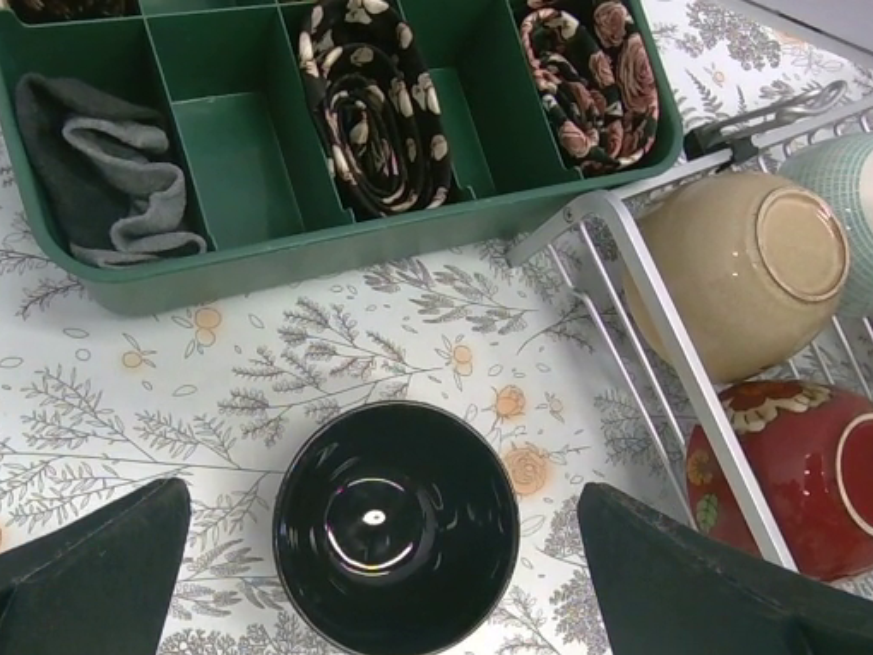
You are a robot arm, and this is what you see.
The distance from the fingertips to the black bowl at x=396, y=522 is seven inches.
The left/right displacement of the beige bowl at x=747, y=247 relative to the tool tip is seven inches to the right.
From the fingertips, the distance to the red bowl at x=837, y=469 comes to ten inches.
